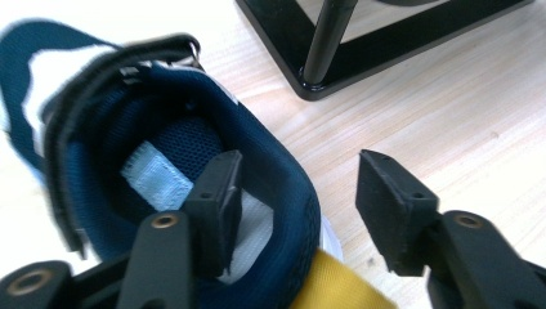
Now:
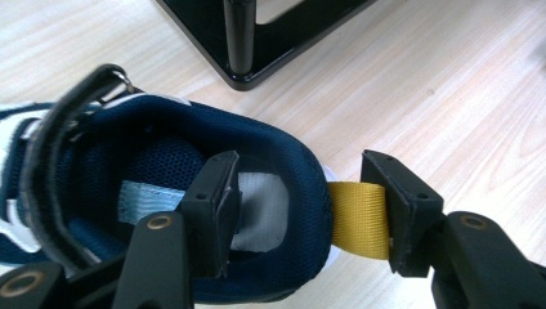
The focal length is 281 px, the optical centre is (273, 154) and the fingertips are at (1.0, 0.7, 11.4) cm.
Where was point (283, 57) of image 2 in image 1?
[351, 76]
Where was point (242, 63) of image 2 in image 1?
[315, 74]
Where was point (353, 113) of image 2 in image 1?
[413, 141]
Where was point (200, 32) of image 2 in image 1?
[279, 41]
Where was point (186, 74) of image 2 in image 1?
[257, 76]
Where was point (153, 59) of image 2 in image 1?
[229, 58]
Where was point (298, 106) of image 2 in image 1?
[359, 124]
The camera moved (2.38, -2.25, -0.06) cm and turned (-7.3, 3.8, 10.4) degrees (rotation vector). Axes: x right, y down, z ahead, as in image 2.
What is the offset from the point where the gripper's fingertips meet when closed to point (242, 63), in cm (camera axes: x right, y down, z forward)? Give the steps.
In image 1: (315, 74)
Lens distortion: small
Without the rotation = (315, 74) rotated by (7.3, -3.8, -10.4) degrees = (279, 29)
Parallax in x = 279 - 242 = 37 px
Pixels from centre = 279 - 273 = 6 px
Depth = (focal length * move right - pixels from centre * move ahead) / parallax = (281 * 2.38 - 6 * (-0.06)) / 37 = (668.78 - (-0.36)) / 37 = 669.14 / 37 = 18.1 cm
Right of the camera = (x - centre x) * depth / focal length = (242 - 273) * 18.1 / 281 = -2.0 cm
Down from the camera = (y - centre y) * depth / focal length = (63 - 154) * 18.1 / 281 = -5.9 cm
From the fingertips = (right, down, depth) - fingertips = (-2.0, -5.9, 18.1) - (1.0, 0.7, 11.4) = (-3.0, -6.6, 6.7) cm
Would closing now pinch that exact spot? no
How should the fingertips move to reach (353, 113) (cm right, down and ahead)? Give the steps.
In image 1: (413, 141)
Lens distortion: small
Without the rotation = (413, 141) rotated by (7.3, -3.8, -10.4) degrees = (385, 83)
Parallax in x = 385 - 353 = 32 px
Pixels from centre = 385 - 273 = 112 px
Depth = (focal length * move right - pixels from centre * move ahead) / parallax = (281 * 2.38 - 112 * (-0.06)) / 32 = (668.78 - (-6.72)) / 32 = 675.5 / 32 = 21.1 cm
Right of the camera = (x - centre x) * depth / focal length = (353 - 273) * 21.1 / 281 = 6.0 cm
Down from the camera = (y - centre y) * depth / focal length = (113 - 154) * 21.1 / 281 = -3.1 cm
From the fingertips = (right, down, depth) - fingertips = (6.0, -3.1, 21.1) - (1.0, 0.7, 11.4) = (5.0, -3.8, 9.7) cm
Would closing now pinch that exact spot? no
